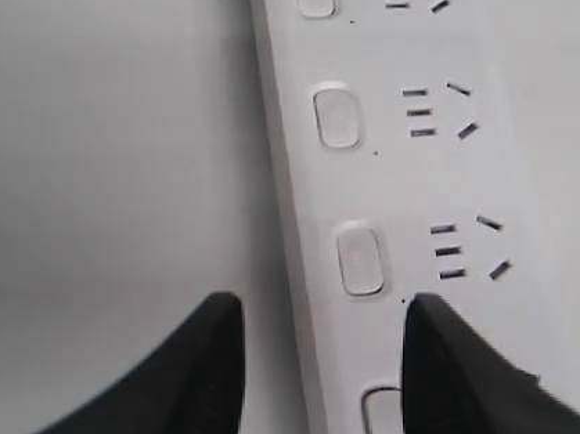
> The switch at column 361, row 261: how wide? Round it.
1 centimetre.
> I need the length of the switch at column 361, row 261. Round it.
2 centimetres.
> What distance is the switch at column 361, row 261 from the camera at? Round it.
18 centimetres.
